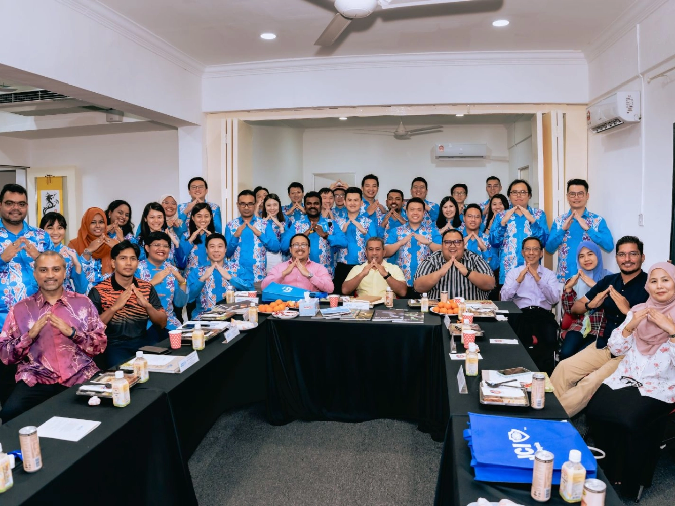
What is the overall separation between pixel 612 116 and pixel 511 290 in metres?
1.79

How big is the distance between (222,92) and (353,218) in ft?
7.39

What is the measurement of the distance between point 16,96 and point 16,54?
326 centimetres

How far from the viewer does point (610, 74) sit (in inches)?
178

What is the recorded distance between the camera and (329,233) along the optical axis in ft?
15.6

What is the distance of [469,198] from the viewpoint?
8.35 meters

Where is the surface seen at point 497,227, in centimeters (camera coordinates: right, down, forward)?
(153, -24, 467)

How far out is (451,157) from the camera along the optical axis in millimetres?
8056

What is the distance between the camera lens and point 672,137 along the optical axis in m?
3.51

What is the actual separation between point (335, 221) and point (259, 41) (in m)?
1.87

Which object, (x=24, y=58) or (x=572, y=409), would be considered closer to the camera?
(x=572, y=409)

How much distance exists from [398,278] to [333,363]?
3.74 ft

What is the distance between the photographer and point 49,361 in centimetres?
240

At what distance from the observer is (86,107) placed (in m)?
6.19

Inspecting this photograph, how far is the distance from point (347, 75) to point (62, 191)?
15.2 feet

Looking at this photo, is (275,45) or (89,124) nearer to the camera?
(275,45)

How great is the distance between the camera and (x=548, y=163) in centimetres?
517

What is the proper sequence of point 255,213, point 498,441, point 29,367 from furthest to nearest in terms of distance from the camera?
point 255,213 → point 29,367 → point 498,441

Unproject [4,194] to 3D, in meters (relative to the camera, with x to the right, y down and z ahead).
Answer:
(-2.04, -0.36, 3.02)

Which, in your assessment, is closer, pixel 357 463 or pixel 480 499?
pixel 480 499

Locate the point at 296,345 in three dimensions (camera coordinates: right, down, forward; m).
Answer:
(-0.25, 0.58, 3.06)

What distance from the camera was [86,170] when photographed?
712 cm

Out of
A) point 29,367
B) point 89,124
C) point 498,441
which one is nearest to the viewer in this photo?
point 498,441
